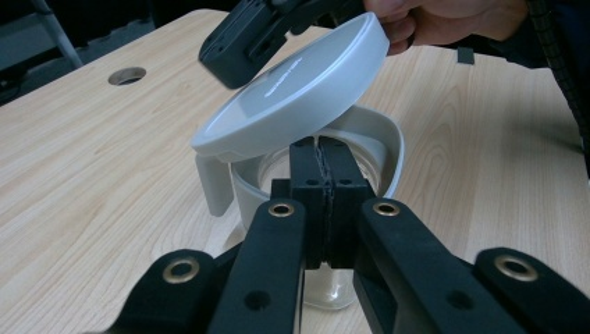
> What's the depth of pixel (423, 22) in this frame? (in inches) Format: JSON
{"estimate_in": 7}
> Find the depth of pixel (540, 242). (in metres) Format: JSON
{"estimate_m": 0.22}
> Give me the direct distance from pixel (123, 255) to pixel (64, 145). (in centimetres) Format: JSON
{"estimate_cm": 17}
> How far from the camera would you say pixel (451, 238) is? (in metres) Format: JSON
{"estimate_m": 0.22}
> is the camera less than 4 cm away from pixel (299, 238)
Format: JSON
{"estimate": false}
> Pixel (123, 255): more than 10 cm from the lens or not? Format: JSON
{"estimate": true}
